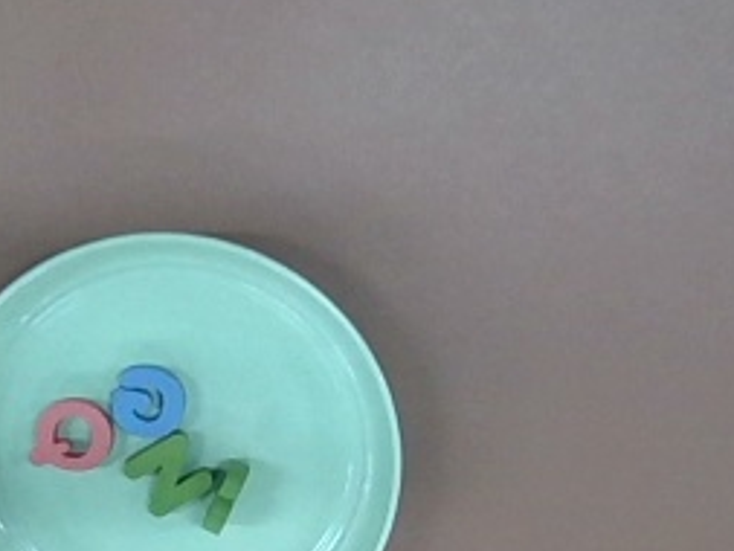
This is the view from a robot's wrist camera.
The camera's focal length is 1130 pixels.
Question: If you swept your gaze across the photo from one side edge to the other, which edge, left or right, should you start from to reach the pink Q-shaped letter as early as possible?
Answer: Left

Question: Is the pink Q-shaped letter neither right of the centre nor in the exact middle of the photo?
Answer: Yes

